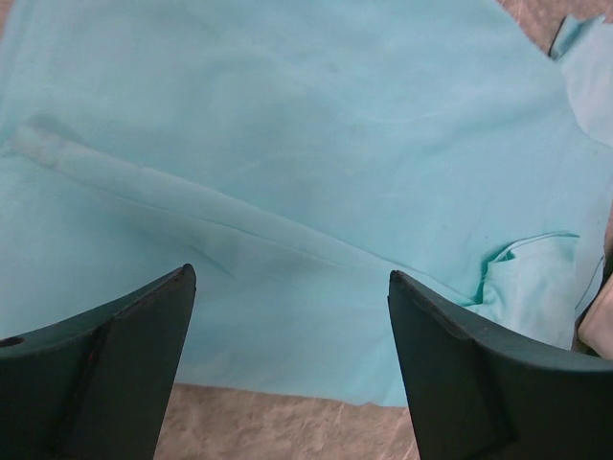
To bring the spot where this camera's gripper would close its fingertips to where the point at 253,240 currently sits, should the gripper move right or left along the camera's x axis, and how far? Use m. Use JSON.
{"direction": "left", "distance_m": 0.025}

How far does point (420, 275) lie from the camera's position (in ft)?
1.004

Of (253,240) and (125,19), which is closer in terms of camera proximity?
(125,19)

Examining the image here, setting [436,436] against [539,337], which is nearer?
[436,436]

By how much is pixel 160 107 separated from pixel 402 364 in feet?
0.544

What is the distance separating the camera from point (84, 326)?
86 mm

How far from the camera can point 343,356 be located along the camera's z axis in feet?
0.904

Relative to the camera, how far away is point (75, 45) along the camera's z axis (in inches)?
6.66

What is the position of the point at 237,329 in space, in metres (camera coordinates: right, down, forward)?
(-0.042, 0.059, 0.229)

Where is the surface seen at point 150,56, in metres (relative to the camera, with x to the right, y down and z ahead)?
(-0.077, -0.088, 0.186)

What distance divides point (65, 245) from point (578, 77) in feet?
1.623

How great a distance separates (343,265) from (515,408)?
205 millimetres

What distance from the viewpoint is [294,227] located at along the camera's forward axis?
0.240 metres

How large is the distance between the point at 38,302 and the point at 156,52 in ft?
0.440

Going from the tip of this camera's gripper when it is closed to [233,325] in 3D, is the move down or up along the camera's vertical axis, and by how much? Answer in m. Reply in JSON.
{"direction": "down", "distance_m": 0.039}

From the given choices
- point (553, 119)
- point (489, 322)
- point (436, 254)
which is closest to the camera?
point (489, 322)

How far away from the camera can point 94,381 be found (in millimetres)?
80

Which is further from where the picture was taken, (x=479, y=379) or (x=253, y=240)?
(x=253, y=240)

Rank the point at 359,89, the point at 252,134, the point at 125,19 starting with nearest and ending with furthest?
the point at 125,19
the point at 252,134
the point at 359,89

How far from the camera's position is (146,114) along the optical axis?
0.616 feet

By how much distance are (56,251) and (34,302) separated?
0.084 feet

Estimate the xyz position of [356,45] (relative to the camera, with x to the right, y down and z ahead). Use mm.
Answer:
(34, -124, 247)

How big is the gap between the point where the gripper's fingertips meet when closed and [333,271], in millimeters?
115

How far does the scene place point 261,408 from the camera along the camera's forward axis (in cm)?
24.5

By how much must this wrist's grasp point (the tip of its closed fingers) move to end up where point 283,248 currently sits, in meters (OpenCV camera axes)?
(-0.007, -0.007, 0.089)

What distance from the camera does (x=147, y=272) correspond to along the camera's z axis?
0.650ft

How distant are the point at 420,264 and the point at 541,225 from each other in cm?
18.3
